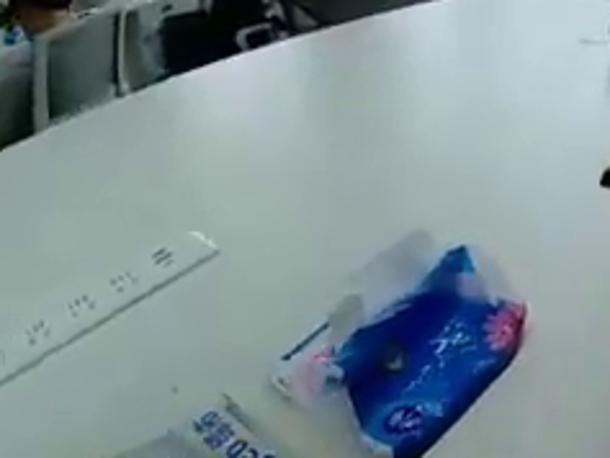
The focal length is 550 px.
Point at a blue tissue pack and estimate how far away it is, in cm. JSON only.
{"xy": [418, 361], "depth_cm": 30.0}
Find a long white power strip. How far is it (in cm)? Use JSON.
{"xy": [63, 320], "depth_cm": 39.8}
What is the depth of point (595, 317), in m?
0.317
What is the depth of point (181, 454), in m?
0.269
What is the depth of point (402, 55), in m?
0.916
